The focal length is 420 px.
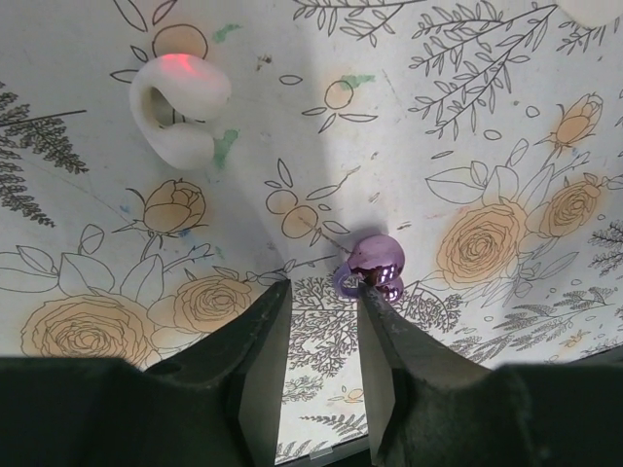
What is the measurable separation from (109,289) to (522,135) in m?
0.15

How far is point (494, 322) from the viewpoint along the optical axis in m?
0.20

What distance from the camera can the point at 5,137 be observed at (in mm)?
104

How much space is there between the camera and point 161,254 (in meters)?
0.13

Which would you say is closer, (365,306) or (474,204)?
(365,306)

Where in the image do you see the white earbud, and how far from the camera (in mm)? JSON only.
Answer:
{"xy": [176, 107], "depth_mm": 98}

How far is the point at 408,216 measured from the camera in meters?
0.15

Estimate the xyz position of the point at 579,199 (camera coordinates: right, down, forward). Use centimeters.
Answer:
(11.0, -1.4, 16.6)

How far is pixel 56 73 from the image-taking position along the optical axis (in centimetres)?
9.9

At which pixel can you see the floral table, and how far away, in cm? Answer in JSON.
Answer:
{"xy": [498, 117], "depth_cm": 13.5}

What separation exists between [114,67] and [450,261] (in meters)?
0.13

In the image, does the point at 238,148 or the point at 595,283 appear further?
the point at 595,283

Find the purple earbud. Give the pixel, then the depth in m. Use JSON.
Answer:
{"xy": [373, 260], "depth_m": 0.143}

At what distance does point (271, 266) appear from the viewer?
14.4 cm

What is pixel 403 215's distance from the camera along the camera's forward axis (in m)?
0.15

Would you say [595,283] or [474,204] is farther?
[595,283]

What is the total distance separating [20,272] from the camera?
12.3cm

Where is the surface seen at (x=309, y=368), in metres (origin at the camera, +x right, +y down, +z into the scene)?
(-0.001, 0.058, 0.178)

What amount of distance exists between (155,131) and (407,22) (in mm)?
73
